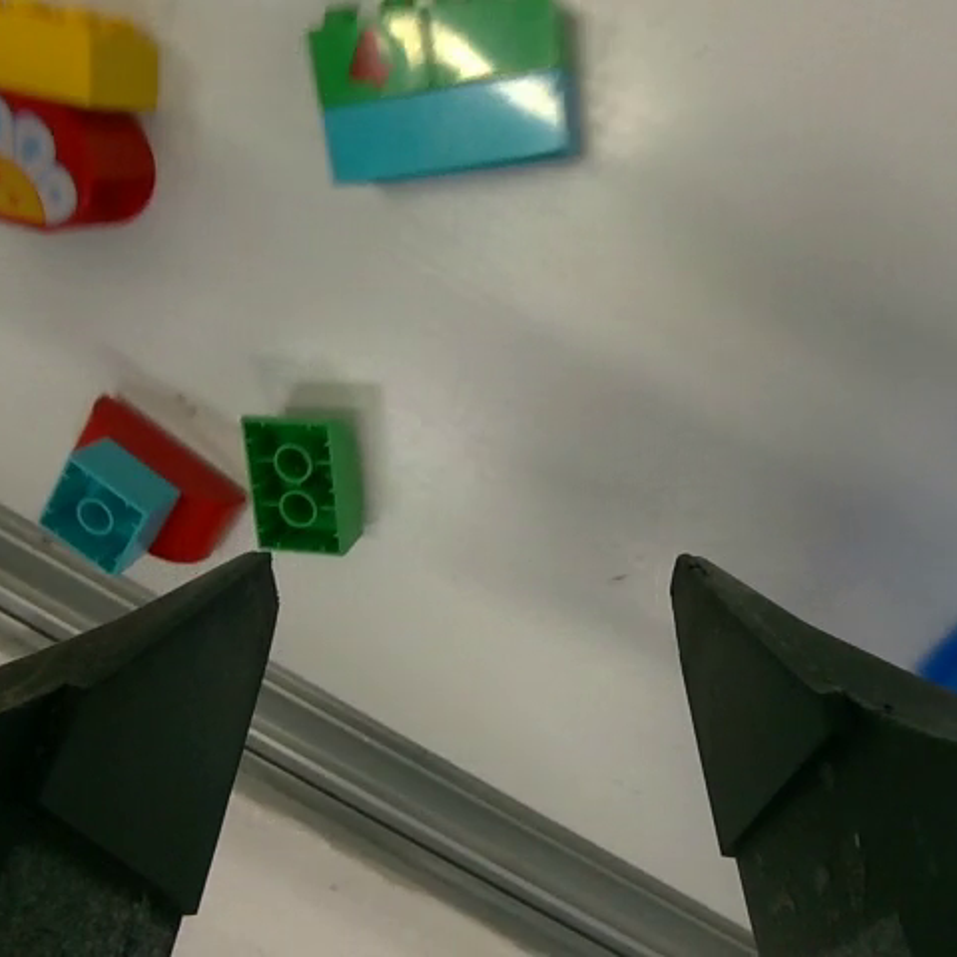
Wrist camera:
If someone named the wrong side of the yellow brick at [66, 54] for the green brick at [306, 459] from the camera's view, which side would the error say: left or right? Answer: left
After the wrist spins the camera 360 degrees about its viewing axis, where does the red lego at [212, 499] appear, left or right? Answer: left
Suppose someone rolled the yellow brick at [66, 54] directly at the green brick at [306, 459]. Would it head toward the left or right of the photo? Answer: right
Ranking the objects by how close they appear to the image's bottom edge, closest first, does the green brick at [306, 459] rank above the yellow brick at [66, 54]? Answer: yes
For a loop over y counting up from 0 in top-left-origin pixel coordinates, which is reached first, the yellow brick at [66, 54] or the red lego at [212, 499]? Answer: the yellow brick
